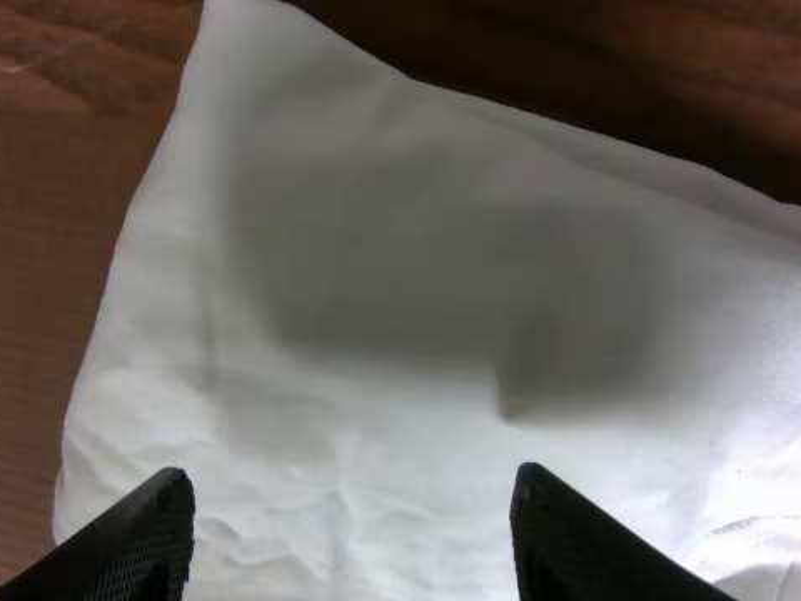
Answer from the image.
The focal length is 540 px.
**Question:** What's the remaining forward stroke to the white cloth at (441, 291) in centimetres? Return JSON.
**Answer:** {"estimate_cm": 4.9}

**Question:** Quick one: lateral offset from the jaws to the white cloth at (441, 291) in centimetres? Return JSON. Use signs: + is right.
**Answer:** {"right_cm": 2.5}

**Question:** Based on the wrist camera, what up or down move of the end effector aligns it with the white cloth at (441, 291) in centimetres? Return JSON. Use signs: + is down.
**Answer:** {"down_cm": -1.6}

